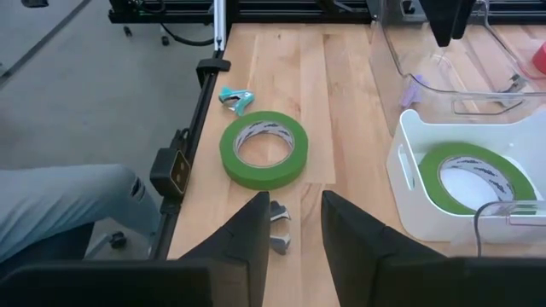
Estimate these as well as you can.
Along the viewing direction, how far away is the surface at (212, 218)? 33.7cm
I'd like the distance from the camera to the surface at (94, 47). 217.8cm
Distance of the surface at (17, 149) from the lens? 155.2cm
Tell me the distance from the camera to the surface at (510, 163). 33.7cm
Tell me the distance from the viewpoint to the surface at (451, 244). 29.9cm
